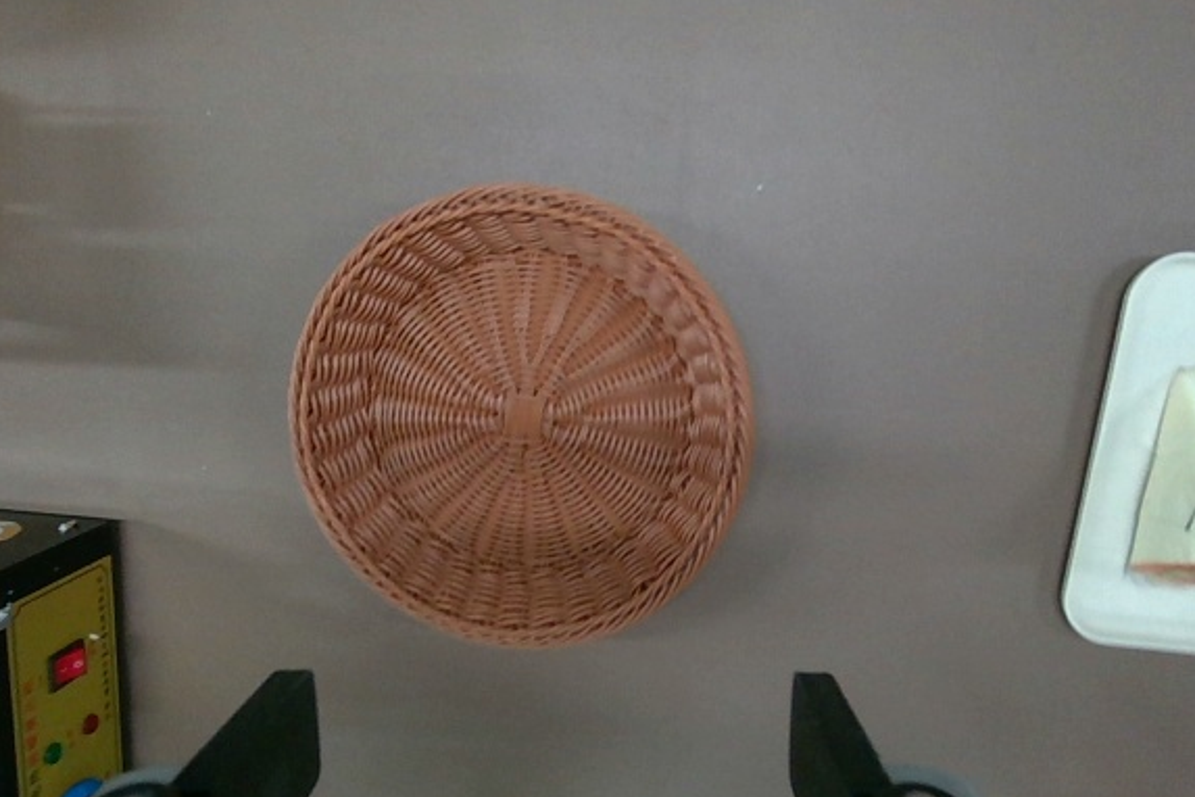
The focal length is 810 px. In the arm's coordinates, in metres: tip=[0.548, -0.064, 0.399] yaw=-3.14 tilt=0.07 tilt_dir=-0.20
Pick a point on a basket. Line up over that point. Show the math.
Basket: at (522, 416)
Spot straight below the gripper: (637, 417)
Gap right in the image ≈ -0.078 m
Gap up in the image ≈ 0.000 m
Image right, in the arm's axes = (cos(yaw), sin(yaw)) = (cos(-3.14), sin(-3.14)) = (-1.000, -0.002)
Image up, in the arm's axes = (-sin(yaw), cos(yaw)) = (0.002, -1.000)
Move = gap right × image right + gap up × image up = -0.078 × (-1.000, -0.002) + 0.000 × (0.002, -1.000) = (0.078, 0.000) m
Target = tip + move = (0.548, -0.064) + (0.078, 0.000) = (0.626, -0.064) m
Length of the move = √(0.078² + 0.000²) = 0.078 m
Already lined up (within 0.02 m)? 0.078 ≥ 0.02, so no
